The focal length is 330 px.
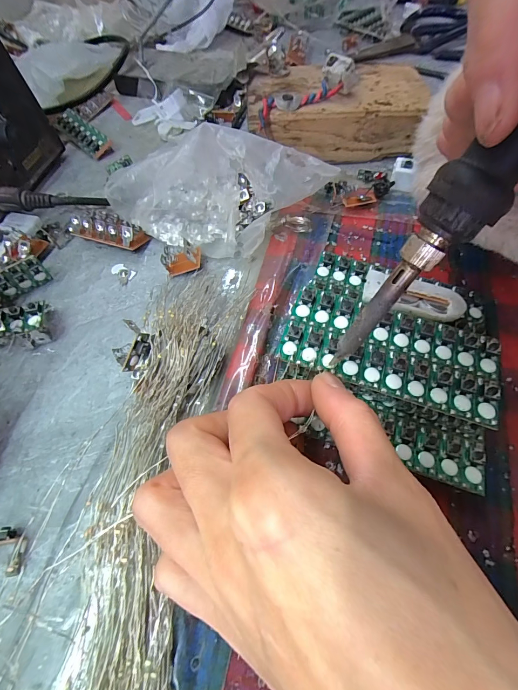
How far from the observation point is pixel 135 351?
16.9 cm

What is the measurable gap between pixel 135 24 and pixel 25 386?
1.148 feet

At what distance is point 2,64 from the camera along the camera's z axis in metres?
0.222

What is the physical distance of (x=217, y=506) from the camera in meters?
0.092

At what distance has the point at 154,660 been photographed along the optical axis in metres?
0.111

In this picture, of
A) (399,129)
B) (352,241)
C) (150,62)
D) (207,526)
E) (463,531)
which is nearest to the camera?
(207,526)

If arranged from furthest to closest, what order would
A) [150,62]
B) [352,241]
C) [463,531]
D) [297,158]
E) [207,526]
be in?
1. [150,62]
2. [352,241]
3. [297,158]
4. [463,531]
5. [207,526]

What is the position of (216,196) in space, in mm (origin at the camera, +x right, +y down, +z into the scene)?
(-30, -104, 229)

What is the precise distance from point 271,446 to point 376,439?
3.8cm

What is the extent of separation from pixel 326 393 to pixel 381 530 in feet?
0.176

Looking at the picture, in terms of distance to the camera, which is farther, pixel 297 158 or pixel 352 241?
pixel 352 241

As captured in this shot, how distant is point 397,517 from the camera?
0.079 m

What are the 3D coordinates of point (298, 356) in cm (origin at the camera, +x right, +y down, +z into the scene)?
(1.8, 0.5, 14.8)

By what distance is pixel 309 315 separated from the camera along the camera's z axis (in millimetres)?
159

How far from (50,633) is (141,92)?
1.360 ft

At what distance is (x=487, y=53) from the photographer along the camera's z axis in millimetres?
80

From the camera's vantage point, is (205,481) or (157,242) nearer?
(205,481)

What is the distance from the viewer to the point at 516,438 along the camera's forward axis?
6.25 inches

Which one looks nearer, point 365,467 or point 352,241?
point 365,467

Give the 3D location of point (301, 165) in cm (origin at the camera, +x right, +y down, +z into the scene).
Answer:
(2.7, -11.2, 20.4)

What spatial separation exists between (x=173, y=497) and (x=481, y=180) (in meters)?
0.133

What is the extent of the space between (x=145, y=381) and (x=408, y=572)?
131mm

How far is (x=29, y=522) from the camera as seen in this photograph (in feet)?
0.467
